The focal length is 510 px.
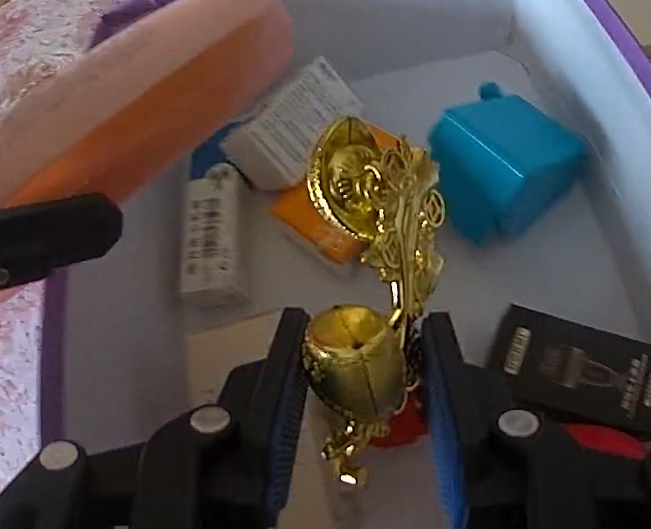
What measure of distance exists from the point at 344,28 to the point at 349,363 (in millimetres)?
227

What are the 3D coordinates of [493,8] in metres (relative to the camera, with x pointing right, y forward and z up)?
(0.096, 0.255, 0.147)

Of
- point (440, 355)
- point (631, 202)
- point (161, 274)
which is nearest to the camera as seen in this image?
point (440, 355)

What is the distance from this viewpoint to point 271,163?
25.4 cm

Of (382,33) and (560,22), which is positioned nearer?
(560,22)

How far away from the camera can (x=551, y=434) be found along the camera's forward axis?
0.247 feet

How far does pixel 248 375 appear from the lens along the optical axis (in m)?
0.098

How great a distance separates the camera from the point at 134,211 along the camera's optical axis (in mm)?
248

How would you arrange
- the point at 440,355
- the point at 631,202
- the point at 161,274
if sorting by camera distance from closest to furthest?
the point at 440,355
the point at 631,202
the point at 161,274

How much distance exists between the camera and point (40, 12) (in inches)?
19.91

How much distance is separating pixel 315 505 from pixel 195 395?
0.224 ft

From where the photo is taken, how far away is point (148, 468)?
0.237ft

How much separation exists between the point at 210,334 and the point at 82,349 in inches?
2.19

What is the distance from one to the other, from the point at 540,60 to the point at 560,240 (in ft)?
0.334

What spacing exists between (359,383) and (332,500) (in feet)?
0.302

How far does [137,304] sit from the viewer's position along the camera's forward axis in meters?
0.231

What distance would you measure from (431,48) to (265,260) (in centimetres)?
16.1

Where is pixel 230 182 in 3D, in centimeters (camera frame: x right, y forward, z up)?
(-5.3, 27.6, 4.5)

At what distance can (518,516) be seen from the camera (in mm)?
67

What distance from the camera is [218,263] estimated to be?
0.845 ft

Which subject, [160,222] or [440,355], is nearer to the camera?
[440,355]

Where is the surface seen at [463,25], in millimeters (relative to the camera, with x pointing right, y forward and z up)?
(80, 268, 140)

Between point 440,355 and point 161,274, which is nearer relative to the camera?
point 440,355
